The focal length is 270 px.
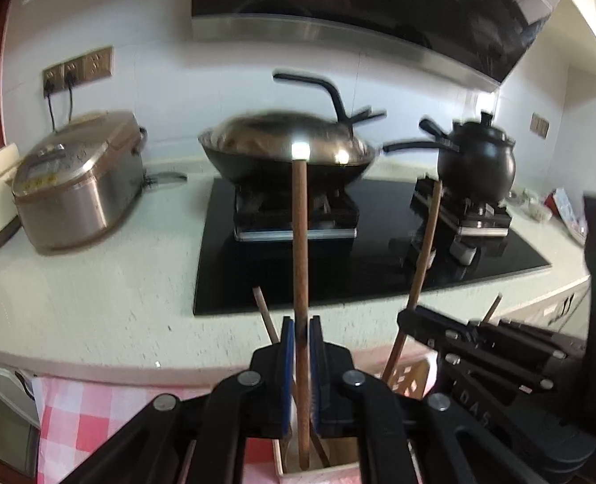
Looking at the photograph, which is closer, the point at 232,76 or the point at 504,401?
the point at 504,401

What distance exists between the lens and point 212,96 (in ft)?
2.07

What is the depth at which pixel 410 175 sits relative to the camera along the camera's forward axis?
82.9 centimetres

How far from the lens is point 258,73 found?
24.41 inches

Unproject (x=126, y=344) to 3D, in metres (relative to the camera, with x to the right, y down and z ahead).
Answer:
(-0.203, 0.117, 0.259)

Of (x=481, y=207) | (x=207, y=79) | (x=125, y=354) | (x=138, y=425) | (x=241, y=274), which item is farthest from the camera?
(x=207, y=79)

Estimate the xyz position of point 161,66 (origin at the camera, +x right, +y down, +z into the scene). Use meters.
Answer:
(-0.357, -0.468, 0.546)

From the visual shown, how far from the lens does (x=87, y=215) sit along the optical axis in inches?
14.41

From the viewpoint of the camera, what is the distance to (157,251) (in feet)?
1.35

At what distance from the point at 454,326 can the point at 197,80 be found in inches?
29.58

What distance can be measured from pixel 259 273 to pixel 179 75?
0.58 meters

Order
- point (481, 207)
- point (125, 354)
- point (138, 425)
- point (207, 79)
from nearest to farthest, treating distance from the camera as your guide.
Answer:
point (138, 425) → point (125, 354) → point (481, 207) → point (207, 79)

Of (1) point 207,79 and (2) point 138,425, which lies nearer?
(2) point 138,425

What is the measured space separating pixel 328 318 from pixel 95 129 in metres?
0.52

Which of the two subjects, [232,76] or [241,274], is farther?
[232,76]

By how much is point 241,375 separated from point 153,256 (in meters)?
0.39

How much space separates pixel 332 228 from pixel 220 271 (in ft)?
0.67

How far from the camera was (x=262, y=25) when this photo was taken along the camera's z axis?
47.5cm

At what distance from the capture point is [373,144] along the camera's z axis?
2.609 ft

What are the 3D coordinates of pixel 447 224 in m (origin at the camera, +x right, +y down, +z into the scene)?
(0.347, -0.046, 0.571)

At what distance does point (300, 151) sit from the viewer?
1.173 feet

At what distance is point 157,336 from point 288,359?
254 millimetres

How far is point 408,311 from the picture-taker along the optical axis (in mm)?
168
